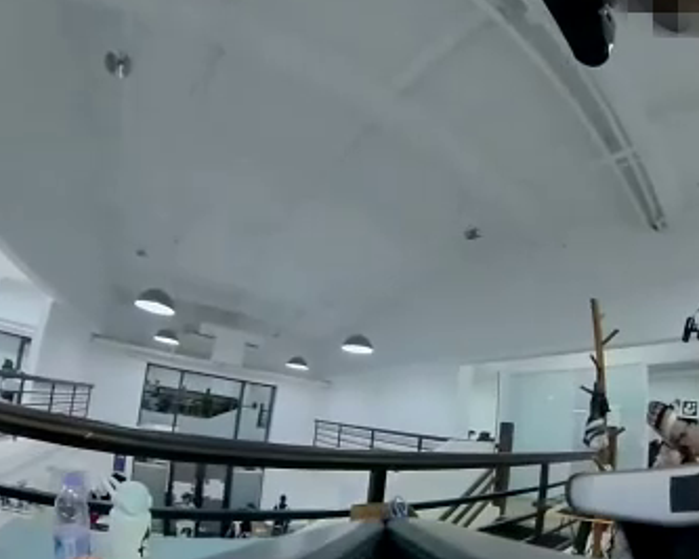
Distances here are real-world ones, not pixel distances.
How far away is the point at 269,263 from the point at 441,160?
3157 millimetres

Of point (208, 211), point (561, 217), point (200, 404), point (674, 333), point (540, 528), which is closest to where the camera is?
point (540, 528)

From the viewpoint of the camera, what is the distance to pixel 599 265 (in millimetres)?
3272

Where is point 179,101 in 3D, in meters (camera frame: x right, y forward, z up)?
(-1.565, 2.785, 1.701)

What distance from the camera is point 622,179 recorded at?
240.7 cm

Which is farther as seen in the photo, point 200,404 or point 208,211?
point 200,404

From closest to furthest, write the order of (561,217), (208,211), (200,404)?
(561,217) → (208,211) → (200,404)

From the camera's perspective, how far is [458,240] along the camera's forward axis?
424.5 cm

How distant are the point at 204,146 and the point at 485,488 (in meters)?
5.10

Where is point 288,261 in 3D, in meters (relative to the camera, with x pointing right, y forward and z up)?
(-0.963, 5.152, 0.295)

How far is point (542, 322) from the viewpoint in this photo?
3.68 m

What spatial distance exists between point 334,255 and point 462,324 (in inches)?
88.01

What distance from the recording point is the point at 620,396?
349.9cm

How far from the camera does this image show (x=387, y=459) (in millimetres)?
1074

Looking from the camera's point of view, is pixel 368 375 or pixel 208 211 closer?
pixel 208 211

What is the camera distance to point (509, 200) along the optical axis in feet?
11.13

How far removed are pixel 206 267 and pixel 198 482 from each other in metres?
5.41

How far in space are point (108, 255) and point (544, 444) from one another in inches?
311.63

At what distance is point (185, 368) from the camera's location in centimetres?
607.1

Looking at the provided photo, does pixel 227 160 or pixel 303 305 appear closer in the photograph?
pixel 227 160

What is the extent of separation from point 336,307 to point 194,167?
3.77 m

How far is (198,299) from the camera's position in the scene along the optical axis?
20.854 ft

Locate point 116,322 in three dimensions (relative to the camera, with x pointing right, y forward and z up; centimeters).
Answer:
(-470.7, 576.7, -62.6)
